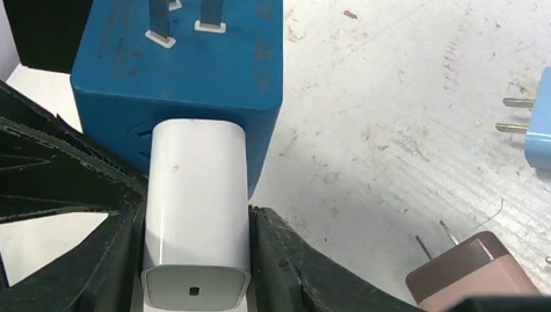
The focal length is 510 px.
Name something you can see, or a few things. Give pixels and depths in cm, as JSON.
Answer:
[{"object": "white plug", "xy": [195, 212], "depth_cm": 12.2}]

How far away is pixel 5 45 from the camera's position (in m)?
0.578

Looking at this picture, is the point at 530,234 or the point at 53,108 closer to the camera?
the point at 530,234

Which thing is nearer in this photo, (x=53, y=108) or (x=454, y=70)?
(x=454, y=70)

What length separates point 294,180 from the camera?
1.003 ft

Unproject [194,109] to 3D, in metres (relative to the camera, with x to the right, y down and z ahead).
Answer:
(-0.022, -0.013, 0.136)

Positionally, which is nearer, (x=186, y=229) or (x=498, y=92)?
(x=186, y=229)

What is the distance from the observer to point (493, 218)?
0.240m

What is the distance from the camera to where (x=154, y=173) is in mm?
129

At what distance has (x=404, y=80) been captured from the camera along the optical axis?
29.3 cm

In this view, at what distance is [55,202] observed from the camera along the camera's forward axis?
16.2 centimetres

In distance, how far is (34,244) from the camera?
42.7cm

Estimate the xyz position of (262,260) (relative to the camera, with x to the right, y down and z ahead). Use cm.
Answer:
(-0.3, 2.2, 10.9)

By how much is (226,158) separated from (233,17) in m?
0.048

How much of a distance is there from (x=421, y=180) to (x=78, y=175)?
175 millimetres

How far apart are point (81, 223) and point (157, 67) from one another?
30.2 cm

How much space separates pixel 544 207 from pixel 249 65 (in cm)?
15.6

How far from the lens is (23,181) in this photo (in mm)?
154
